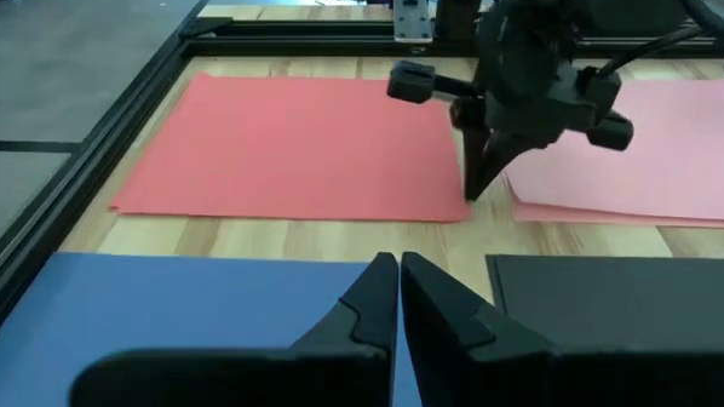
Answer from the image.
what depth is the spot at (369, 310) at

It's 7.0 cm away.

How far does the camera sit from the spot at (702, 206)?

I'd estimate 33.4 cm.

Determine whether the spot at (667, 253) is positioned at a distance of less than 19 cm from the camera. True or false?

False.

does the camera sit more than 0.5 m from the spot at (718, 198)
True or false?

False.

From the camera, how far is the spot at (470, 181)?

It's roughly 33.0 cm from the lens.

